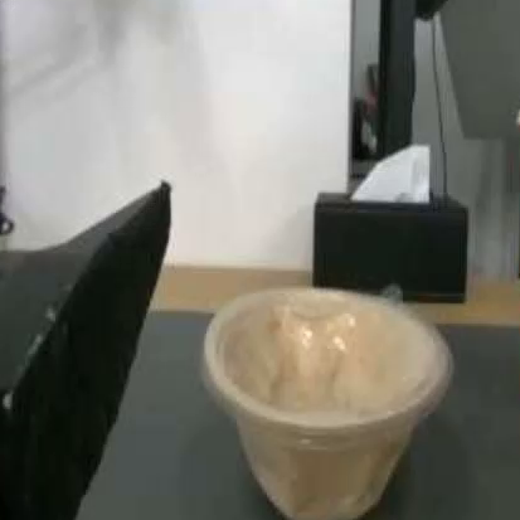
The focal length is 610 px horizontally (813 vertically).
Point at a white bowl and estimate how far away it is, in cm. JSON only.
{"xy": [326, 378], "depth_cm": 45.1}
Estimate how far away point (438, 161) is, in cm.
292.6
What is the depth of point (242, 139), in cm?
92.0
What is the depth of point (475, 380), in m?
0.544
